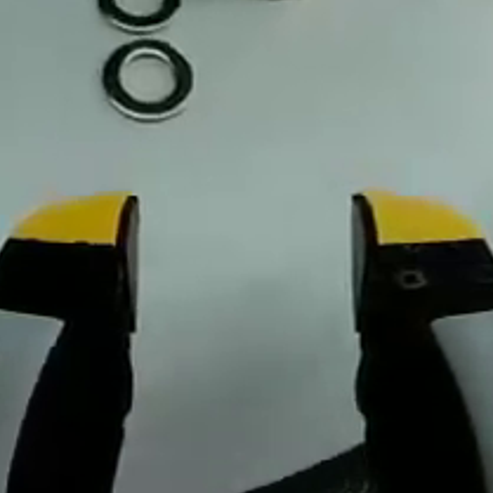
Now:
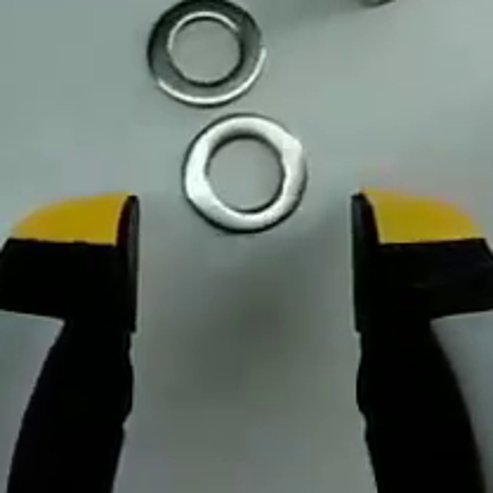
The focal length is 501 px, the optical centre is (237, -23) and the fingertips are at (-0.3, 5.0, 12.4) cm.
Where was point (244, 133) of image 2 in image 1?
[154, 53]
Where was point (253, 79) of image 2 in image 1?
[169, 21]
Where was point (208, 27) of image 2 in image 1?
out of view
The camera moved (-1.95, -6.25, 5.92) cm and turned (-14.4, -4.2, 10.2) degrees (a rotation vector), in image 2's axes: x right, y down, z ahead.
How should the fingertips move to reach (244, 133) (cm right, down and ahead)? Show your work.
Match in image 1: (154, 53)
Lens distortion: small
Corrected for the turn = (154, 53) rotated by (14.4, 4.2, -10.2) degrees = (195, -63)
Parallax in y = -63 − 133 = -196 px
Pixels from centre = -63 − (-23) = -40 px
Depth = (focal length × move down − pixels from centre × move ahead) / parallax = (501 × (-6.25) − (-40) × 5.92) / (-196) = (-3131.25 − (-236.8)) / (-196) = -2894.45 / (-196) = 14.8 cm
Right of the camera ≈ 0.2 cm
Down from the camera ≈ 4.8 cm
From the fingertips = (right, down, depth) − fingertips = (0.2, 4.8, 14.8) − (-0.3, 5.0, 12.4) = (0.5, -0.2, 2.4) cm
Would the fingertips close on that exact spot? no
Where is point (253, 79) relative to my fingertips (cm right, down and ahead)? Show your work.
Match in image 1: (169, 21)
Lens distortion: small
Corrected for the turn = (169, 21) rotated by (14.4, 4.2, -10.2) degrees = (203, -97)
Parallax in y = -97 − 79 = -176 px
Pixels from centre = -97 − (-23) = -74 px
Depth = (focal length × move down − pixels from centre × move ahead) / parallax = (501 × (-6.25) − (-74) × 5.92) / (-176) = (-3131.25 − (-438.08)) / (-176) = -2693.17 / (-176) = 15.3 cm
Right of the camera = (x − centre x) × depth / focal length = (253 − 237) × 15.3 / 501 = 0.5 cm
Down from the camera = (y − centre y) × depth / focal length = (79 − (-23)) × 15.3 / 501 = 3.1 cm
From the fingertips = (right, down, depth) − fingertips = (0.5, 3.1, 15.3) − (-0.3, 5.0, 12.4) = (0.8, -1.9, 2.9) cm
Would the fingertips close on that exact spot? no
